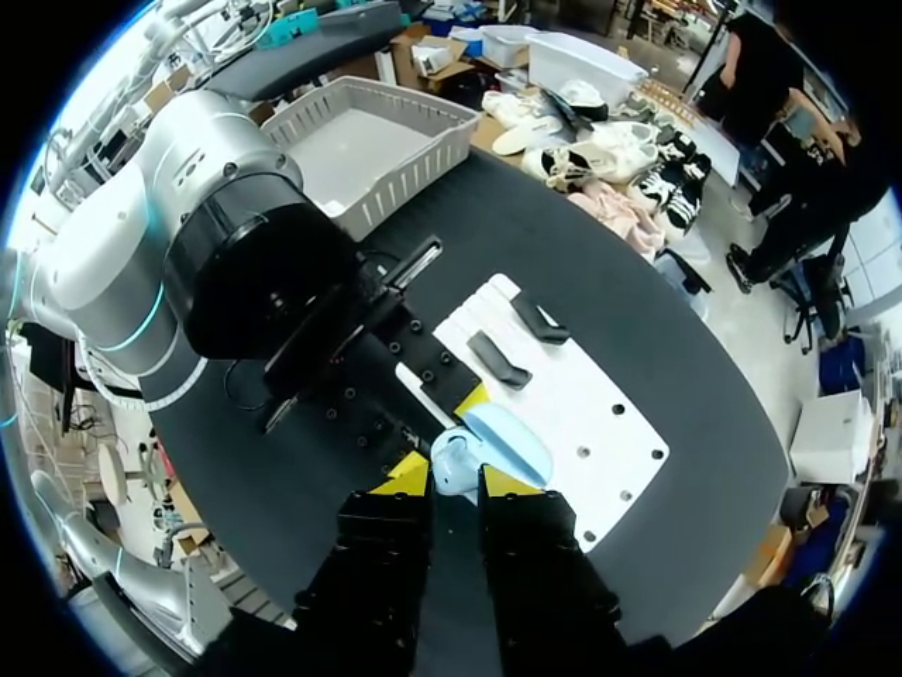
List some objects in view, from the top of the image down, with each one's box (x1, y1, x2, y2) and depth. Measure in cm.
- gray plastic basket: [262, 76, 479, 241], 39.0 cm
- white shoe: [521, 142, 616, 192], 58.5 cm
- white shoe: [596, 144, 658, 183], 59.9 cm
- black and white sneaker: [626, 161, 685, 214], 58.2 cm
- black and white sneaker: [654, 181, 703, 241], 56.6 cm
- pink cloth: [568, 181, 665, 261], 54.1 cm
- white perforated board: [434, 274, 669, 551], 28.0 cm

